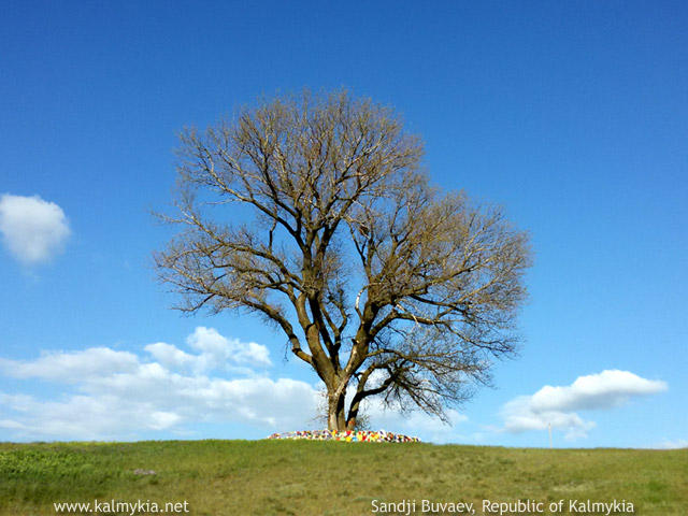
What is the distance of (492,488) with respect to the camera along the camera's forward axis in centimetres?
1527

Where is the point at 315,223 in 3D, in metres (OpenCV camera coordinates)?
(-1.14, -1.40, 25.52)

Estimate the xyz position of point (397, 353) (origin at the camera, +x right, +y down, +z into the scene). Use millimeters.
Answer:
(2126, 3801, 25484)

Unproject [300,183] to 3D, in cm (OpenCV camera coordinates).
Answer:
(-174, -298, 2545)

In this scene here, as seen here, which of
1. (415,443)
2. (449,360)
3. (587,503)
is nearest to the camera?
(587,503)

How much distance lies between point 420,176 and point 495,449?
1151cm

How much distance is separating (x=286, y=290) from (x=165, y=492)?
37.3 feet

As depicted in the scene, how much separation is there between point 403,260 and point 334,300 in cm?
393

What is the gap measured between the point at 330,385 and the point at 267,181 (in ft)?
27.9

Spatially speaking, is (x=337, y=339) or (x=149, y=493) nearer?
(x=149, y=493)

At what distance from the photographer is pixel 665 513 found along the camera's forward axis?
1272 centimetres

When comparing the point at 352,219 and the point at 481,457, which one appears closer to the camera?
the point at 481,457

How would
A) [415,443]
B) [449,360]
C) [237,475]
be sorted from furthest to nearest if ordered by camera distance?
[449,360]
[415,443]
[237,475]

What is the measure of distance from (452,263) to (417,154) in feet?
16.7

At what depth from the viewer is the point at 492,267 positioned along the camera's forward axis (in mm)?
24719

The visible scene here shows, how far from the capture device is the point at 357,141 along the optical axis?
25.6 meters

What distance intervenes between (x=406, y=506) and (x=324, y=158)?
15.1 m

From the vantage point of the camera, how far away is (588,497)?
555 inches

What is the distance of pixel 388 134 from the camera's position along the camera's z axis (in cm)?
2600

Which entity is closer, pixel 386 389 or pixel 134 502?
pixel 134 502

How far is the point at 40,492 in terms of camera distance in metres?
15.1

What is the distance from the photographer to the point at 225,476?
54.6ft

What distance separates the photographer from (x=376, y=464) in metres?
17.5
